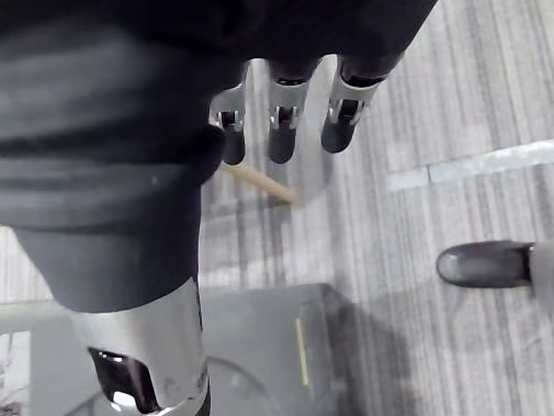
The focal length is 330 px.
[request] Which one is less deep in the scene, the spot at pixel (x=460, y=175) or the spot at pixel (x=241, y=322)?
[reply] the spot at pixel (x=241, y=322)
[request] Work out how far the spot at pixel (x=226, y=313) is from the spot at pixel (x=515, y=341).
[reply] approx. 17.0 in
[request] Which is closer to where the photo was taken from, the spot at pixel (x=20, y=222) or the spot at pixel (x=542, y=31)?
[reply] the spot at pixel (x=20, y=222)
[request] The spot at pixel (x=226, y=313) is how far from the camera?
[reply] approx. 13.4 in
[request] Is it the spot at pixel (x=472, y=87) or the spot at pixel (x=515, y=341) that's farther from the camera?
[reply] the spot at pixel (x=472, y=87)
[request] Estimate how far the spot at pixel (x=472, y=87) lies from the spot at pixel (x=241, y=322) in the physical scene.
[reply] approx. 20.5 in
